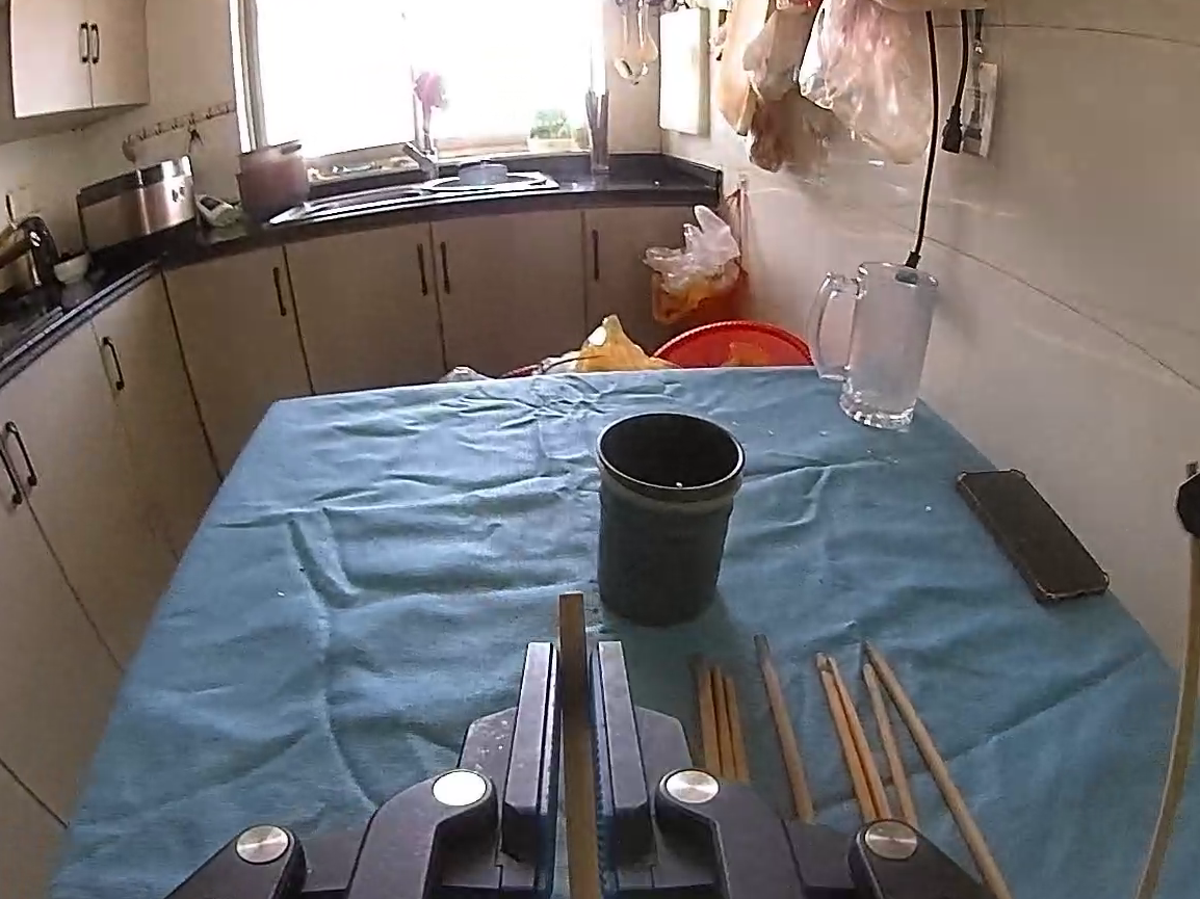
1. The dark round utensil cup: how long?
12.6 cm.
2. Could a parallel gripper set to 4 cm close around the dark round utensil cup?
No.
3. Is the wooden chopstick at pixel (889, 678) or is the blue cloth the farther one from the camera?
The blue cloth.
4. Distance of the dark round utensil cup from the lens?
38.1 cm.
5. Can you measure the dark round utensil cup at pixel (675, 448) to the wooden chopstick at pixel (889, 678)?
18.8 cm.
